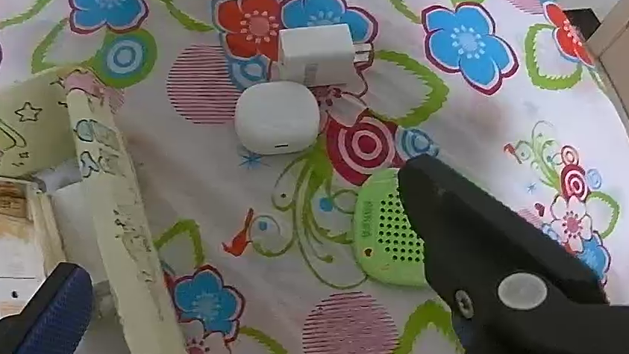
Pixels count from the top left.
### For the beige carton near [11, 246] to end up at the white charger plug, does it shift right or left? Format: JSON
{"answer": "right"}

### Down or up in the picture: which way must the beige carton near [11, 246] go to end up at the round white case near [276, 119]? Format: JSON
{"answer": "up"}

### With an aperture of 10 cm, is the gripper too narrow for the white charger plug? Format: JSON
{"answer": false}

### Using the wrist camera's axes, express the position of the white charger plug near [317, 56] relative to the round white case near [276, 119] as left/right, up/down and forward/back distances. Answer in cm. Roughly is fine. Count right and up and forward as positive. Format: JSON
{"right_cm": 3, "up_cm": 4, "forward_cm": 0}

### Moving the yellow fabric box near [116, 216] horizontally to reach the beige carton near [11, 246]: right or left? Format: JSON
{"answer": "left"}

